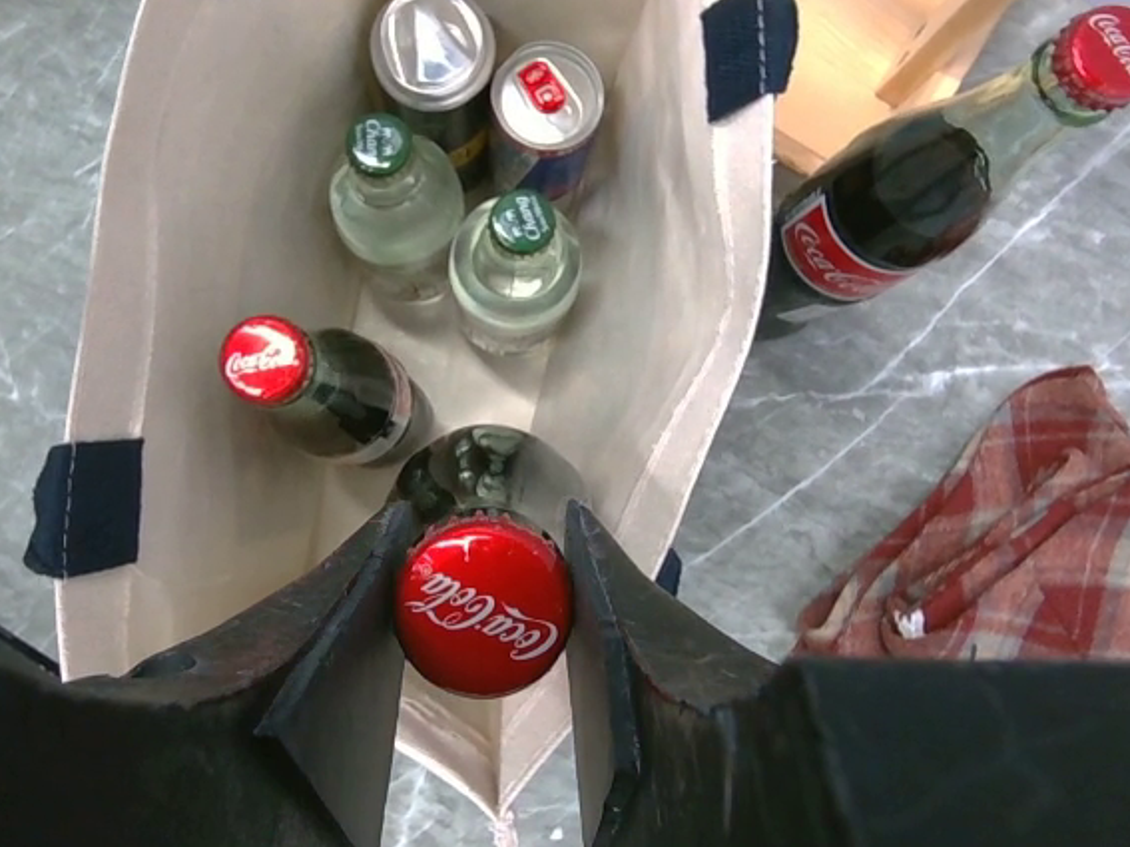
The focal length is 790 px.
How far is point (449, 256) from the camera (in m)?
0.392
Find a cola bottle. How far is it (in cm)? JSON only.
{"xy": [909, 190], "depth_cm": 28.3}
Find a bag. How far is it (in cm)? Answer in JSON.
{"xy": [178, 509], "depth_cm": 26.1}
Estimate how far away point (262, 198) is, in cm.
32.7
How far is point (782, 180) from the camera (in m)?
0.459
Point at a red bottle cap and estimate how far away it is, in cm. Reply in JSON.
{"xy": [1095, 48], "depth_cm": 20.8}
